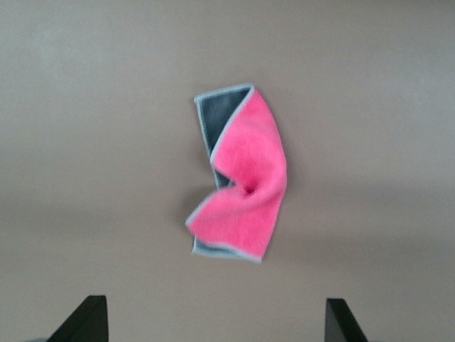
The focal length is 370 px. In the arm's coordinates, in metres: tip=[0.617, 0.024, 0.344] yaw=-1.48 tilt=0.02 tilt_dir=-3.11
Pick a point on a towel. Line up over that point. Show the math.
Towel: at (232, 226)
Going straight down, the gripper lands at: (233, 182)
Error right in the picture ≈ -0.002 m
Error up in the picture ≈ -0.060 m
Picture right, in the arm's axes = (cos(yaw), sin(yaw)) = (cos(-1.48), sin(-1.48)) = (0.091, -0.996)
Picture up, in the arm's axes = (-sin(yaw), cos(yaw)) = (0.996, 0.091)
Move = error right × picture right + error up × picture up = -0.002 × (0.091, -0.996) + (-0.060) × (0.996, 0.091) = (-0.060, -0.003) m
Goal = tip + move = (0.617, 0.024) + (-0.060, -0.003) = (0.557, 0.021) m
Distance to move = √((-0.060)² + (-0.003)²) = 0.060 m
Lined up before moving (within 0.02 m)? 0.060 ≥ 0.02, so no
